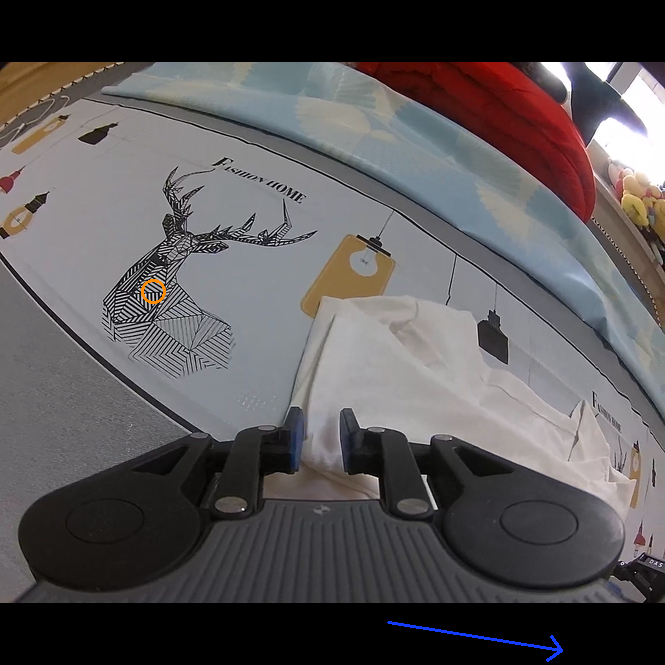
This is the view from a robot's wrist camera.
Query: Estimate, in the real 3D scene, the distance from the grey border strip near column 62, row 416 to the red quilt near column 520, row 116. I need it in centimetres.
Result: Roughly 72.2 centimetres.
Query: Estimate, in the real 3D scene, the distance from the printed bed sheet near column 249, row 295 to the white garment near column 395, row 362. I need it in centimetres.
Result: Straight line: 12.7 centimetres.
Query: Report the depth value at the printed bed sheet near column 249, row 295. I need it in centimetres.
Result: 24.9 centimetres, roughly.
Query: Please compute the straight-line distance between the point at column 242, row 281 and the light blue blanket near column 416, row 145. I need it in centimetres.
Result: About 37.5 centimetres apart.
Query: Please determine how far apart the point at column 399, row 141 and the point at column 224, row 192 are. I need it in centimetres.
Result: The distance is about 29.2 centimetres.
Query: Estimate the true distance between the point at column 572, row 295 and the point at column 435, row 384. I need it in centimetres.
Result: Roughly 39.1 centimetres.
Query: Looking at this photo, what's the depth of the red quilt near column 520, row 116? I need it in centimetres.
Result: About 35.6 centimetres.
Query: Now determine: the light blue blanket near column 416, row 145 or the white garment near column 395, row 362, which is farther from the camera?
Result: The light blue blanket is further away.
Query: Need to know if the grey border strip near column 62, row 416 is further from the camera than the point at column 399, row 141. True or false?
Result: False
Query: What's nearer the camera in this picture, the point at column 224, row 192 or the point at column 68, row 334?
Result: the point at column 68, row 334
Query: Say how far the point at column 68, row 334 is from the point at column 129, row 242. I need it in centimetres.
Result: I'd say 10.2 centimetres.
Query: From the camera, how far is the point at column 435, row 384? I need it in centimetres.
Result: Roughly 22.7 centimetres from the viewpoint.
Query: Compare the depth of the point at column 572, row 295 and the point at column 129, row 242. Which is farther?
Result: The point at column 572, row 295 is further.
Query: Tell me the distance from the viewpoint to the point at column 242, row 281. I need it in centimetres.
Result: About 25.2 centimetres from the camera.
